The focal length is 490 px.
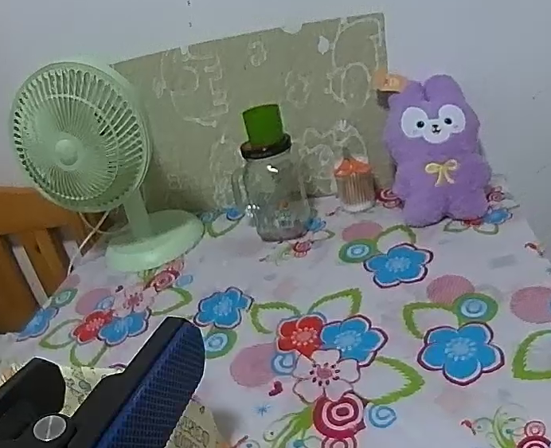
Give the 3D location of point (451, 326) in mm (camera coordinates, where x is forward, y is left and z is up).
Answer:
(461, -171, -105)

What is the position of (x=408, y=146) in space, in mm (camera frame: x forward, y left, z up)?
(649, -180, 106)

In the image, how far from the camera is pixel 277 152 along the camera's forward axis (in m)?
0.658

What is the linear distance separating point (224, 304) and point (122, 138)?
24.5 centimetres

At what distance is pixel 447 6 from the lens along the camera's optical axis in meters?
0.643

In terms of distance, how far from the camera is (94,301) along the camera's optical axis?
0.677m

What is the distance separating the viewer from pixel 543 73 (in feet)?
2.152

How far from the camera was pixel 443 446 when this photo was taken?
0.341 m

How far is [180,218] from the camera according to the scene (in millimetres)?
805

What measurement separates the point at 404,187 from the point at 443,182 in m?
0.057

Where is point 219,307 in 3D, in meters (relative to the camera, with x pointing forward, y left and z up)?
(0.597, 0.071, -0.101)

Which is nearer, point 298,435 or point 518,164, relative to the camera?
point 298,435

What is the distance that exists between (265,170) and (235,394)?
31.8cm

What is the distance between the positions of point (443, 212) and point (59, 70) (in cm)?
54.5

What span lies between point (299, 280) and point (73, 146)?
33.8cm

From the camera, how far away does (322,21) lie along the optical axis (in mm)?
692

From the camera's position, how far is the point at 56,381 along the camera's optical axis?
14.5cm

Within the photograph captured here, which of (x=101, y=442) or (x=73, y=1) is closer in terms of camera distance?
(x=101, y=442)

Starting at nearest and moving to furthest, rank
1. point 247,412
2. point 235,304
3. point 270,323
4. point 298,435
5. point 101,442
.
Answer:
point 101,442
point 298,435
point 247,412
point 270,323
point 235,304

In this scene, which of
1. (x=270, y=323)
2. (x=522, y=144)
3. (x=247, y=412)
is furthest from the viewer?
(x=522, y=144)

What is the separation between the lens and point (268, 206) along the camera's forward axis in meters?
0.689

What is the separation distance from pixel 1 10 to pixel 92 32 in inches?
9.01

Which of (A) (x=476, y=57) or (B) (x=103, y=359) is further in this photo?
(A) (x=476, y=57)
